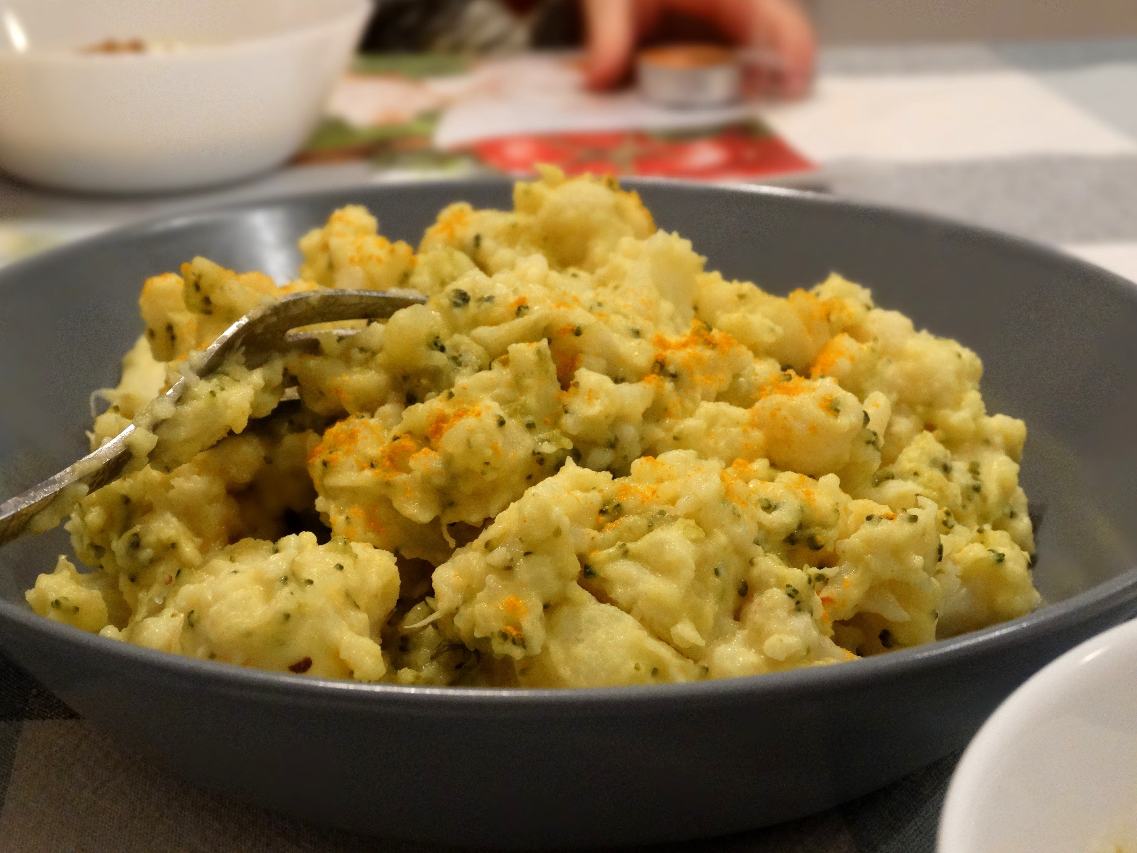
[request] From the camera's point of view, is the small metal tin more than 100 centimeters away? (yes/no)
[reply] no
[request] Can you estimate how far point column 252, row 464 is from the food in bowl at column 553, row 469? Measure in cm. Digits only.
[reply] 6
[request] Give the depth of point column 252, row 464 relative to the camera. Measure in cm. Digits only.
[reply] 32
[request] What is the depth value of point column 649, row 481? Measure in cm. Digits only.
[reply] 31
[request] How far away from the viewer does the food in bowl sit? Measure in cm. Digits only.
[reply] 32
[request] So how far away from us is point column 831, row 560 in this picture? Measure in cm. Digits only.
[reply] 31
